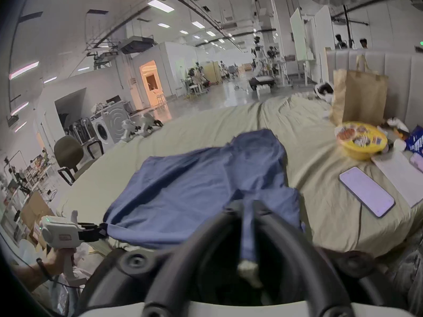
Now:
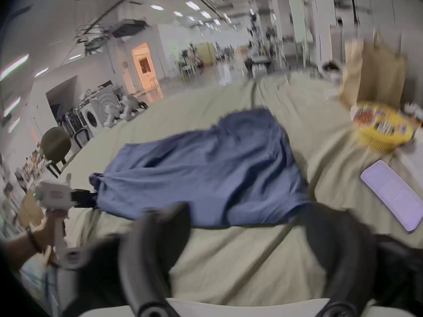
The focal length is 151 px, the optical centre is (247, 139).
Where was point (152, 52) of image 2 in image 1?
[159, 69]
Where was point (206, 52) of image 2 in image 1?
[212, 71]
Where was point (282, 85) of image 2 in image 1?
[283, 107]
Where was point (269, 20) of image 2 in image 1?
[272, 38]
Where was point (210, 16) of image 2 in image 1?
[214, 35]
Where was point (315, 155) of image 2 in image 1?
[305, 164]
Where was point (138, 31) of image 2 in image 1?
[146, 48]
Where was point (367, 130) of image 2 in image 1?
[347, 144]
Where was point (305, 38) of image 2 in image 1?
[306, 56]
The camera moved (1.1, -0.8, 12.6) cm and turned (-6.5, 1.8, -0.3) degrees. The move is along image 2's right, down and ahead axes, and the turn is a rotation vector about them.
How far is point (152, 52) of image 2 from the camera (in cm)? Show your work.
Same point in image 1: (159, 69)
Lens distortion: too large to triangulate
Depth by eye ≈ 535.4 cm
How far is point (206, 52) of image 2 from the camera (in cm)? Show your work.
Same point in image 1: (212, 71)
Lens distortion: too large to triangulate
Depth by eye ≈ 608.0 cm
